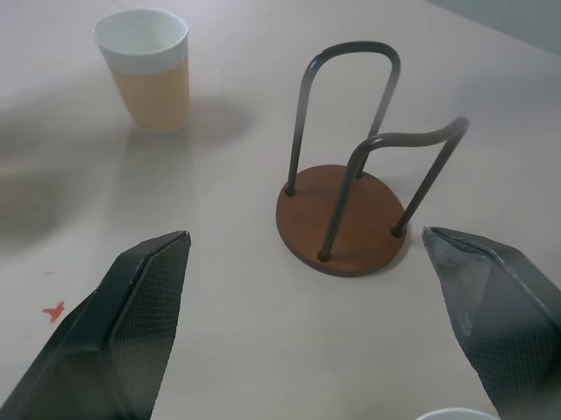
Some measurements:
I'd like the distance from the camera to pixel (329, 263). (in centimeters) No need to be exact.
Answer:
Approximately 25 centimeters
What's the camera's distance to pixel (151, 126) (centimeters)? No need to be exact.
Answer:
Approximately 32 centimeters
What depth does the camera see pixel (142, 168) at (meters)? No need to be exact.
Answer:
Approximately 0.31 meters
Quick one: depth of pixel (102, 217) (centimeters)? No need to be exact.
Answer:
Approximately 27 centimeters
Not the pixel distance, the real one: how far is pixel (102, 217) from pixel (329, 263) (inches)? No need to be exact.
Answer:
Approximately 7 inches
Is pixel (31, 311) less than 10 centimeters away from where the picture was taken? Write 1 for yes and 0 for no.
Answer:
0
